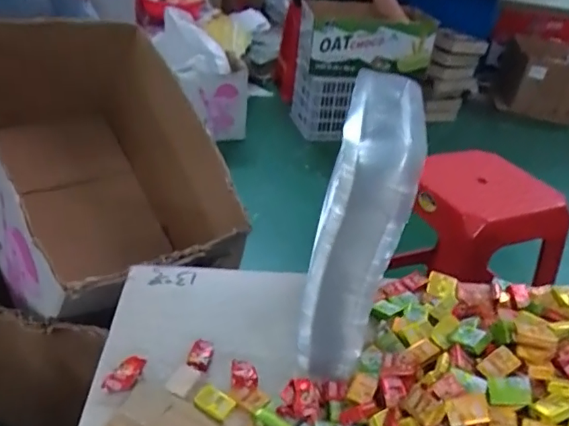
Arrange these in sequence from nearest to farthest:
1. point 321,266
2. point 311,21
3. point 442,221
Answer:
point 321,266, point 442,221, point 311,21

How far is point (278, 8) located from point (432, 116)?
99.9 centimetres

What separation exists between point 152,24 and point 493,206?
175.5 centimetres

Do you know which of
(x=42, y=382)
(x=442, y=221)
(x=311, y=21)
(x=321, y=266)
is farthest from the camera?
(x=311, y=21)

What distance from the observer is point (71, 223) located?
4.126ft

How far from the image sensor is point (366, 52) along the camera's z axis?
6.983 ft

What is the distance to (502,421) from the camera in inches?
13.34

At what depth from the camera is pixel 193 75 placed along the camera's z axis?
6.786ft

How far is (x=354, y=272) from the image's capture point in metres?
0.37

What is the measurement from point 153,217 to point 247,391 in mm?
997

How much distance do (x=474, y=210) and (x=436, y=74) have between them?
4.352ft

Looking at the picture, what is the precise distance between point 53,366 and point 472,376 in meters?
0.76

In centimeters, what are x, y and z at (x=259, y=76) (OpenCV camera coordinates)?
(-13.0, -71.4, 275.3)

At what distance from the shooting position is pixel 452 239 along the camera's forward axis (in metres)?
0.99

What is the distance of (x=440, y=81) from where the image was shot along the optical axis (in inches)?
91.15

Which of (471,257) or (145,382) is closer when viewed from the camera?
(145,382)

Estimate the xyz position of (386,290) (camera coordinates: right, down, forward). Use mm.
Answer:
(96, 73, 496)

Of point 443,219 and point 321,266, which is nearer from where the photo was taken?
point 321,266

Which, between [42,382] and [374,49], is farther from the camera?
[374,49]

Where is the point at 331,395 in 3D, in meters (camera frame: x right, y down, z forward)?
(0.033, 0.131, 0.377)

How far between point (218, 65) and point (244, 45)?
0.30m

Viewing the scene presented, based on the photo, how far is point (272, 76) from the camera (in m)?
2.75

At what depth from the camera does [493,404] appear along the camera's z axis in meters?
0.35
